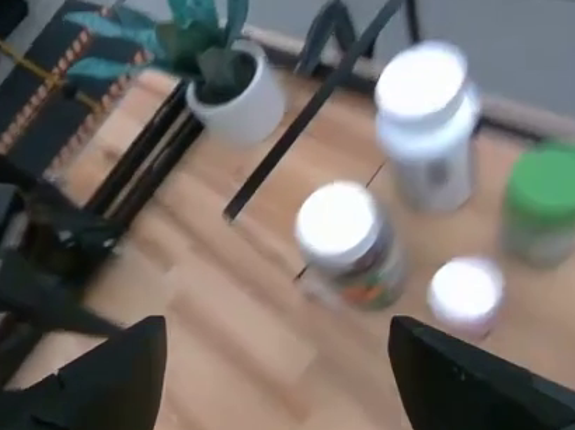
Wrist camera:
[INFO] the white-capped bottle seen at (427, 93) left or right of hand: right
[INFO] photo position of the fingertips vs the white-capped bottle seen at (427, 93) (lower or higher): lower
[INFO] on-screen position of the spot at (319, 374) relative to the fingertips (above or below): below
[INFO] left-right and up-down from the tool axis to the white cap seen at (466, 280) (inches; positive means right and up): 5, -2
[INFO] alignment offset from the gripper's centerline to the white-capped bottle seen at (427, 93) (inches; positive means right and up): 4, 2
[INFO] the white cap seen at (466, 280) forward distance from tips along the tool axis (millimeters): 158
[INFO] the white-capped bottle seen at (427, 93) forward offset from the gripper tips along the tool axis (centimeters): 20
